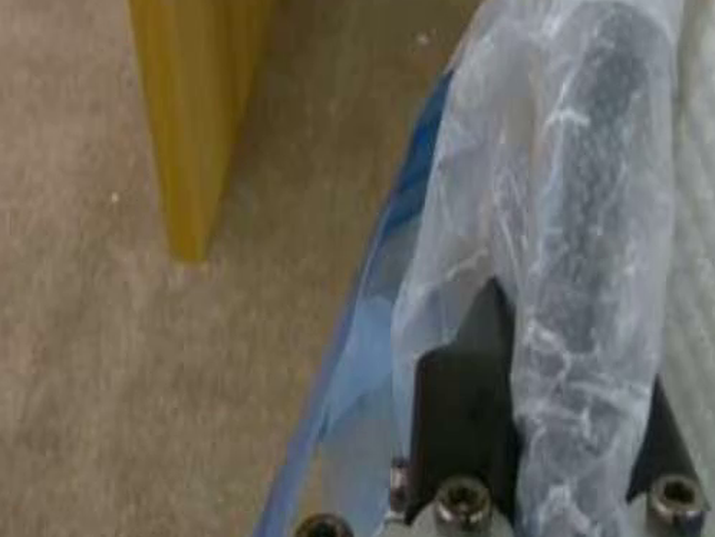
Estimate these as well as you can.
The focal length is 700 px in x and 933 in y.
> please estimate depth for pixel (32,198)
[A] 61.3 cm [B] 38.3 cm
A
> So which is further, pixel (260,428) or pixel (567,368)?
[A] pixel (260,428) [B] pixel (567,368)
A
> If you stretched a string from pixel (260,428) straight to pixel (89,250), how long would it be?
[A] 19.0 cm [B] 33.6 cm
A
